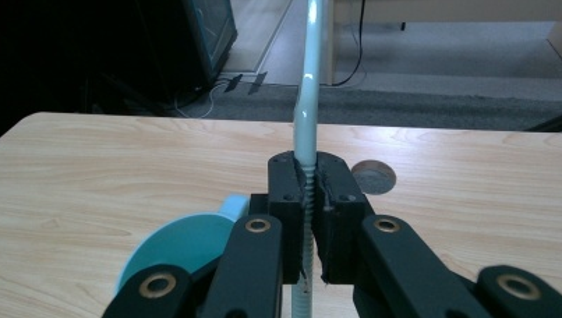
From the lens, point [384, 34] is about 1929 mm away.
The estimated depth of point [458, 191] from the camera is 310 mm.
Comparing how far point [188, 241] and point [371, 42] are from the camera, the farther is point [371, 42].
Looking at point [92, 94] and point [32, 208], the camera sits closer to point [32, 208].
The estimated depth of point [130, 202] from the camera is 349 mm.
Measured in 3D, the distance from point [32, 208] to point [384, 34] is 2025 mm.
